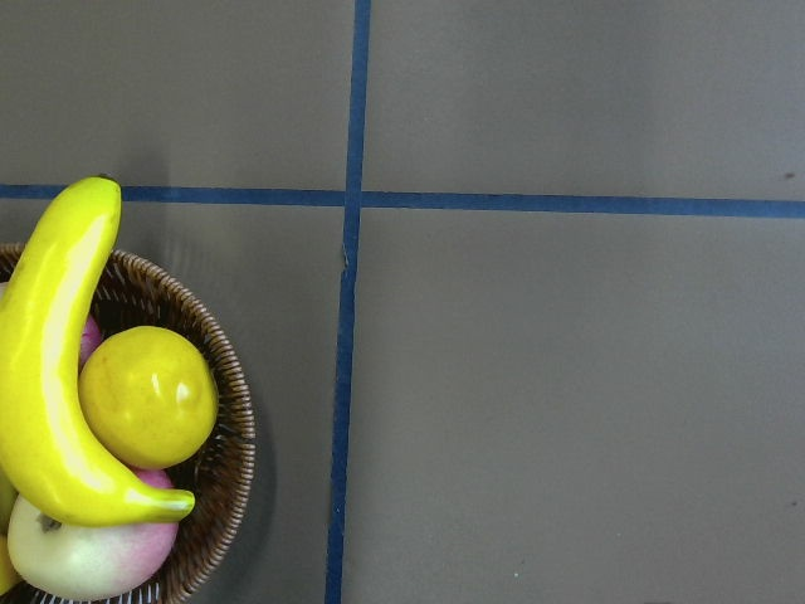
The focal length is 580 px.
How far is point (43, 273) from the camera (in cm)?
29.0
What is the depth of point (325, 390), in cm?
36.7
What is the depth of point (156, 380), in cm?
30.2
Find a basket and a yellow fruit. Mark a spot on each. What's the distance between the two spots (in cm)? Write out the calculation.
Basket: at (135, 295), depth ≈ 36.0 cm
Yellow fruit: at (146, 386), depth ≈ 29.9 cm
Offset in the image plane ≈ 5.9 cm
Depth offset = 36.0 − 29.9 = 6.1 cm
Distance = √(offset in the image plane² + depth offset²) = √(5.9² + 6.1²) = 8.5 cm
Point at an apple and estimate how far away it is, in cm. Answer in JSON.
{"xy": [77, 563], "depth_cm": 29.3}
